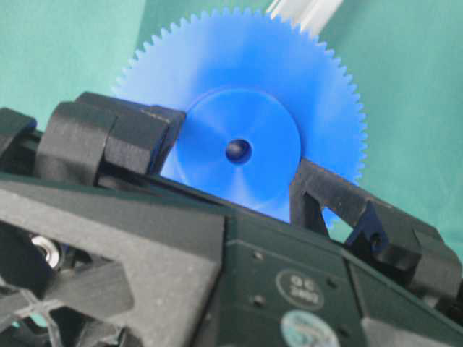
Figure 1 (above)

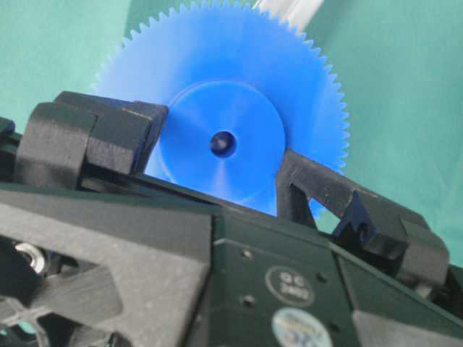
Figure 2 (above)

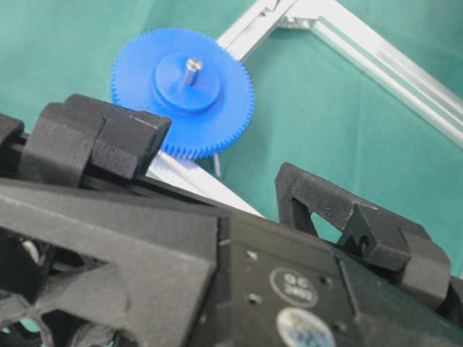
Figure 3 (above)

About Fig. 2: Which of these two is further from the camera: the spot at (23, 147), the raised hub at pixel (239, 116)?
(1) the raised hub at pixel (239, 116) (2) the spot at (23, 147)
1
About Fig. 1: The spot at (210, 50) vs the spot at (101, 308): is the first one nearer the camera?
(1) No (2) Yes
1
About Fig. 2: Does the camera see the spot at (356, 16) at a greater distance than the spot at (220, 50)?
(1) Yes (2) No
1
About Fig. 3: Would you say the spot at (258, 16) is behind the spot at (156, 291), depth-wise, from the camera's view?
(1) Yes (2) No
1
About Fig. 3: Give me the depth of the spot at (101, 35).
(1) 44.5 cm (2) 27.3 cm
1
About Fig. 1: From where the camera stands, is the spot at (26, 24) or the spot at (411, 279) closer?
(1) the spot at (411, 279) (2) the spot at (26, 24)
1
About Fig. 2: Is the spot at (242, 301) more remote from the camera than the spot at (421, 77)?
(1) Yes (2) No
2
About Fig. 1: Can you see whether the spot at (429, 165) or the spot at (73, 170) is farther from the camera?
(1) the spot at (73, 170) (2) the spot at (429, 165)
2
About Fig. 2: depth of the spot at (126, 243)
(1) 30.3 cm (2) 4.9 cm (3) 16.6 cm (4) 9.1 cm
4
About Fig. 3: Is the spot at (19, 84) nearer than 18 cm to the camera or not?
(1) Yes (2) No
2
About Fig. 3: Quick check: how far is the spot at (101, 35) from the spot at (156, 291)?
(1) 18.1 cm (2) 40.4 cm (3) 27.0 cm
2
